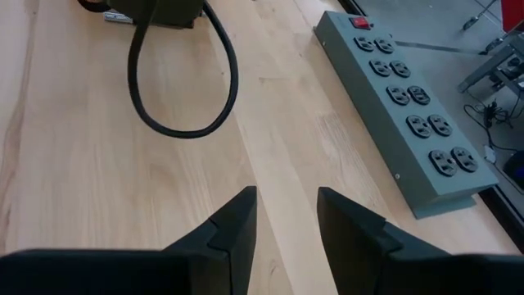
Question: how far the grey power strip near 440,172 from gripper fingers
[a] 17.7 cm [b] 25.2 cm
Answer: b

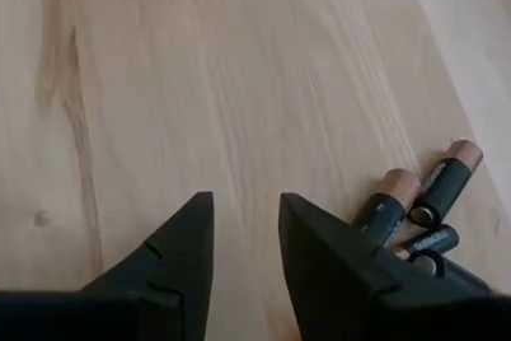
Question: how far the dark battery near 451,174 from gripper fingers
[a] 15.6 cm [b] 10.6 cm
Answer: b

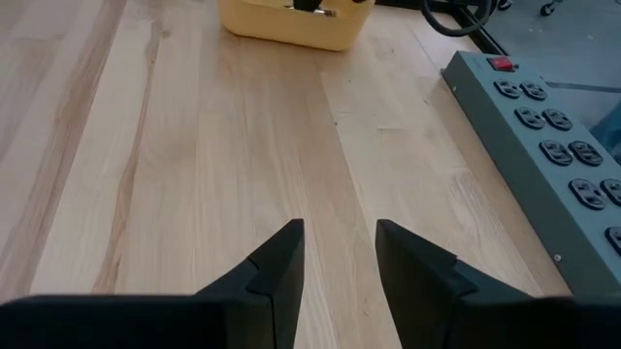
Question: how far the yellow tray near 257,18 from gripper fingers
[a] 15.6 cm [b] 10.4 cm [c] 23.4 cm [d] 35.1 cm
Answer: d

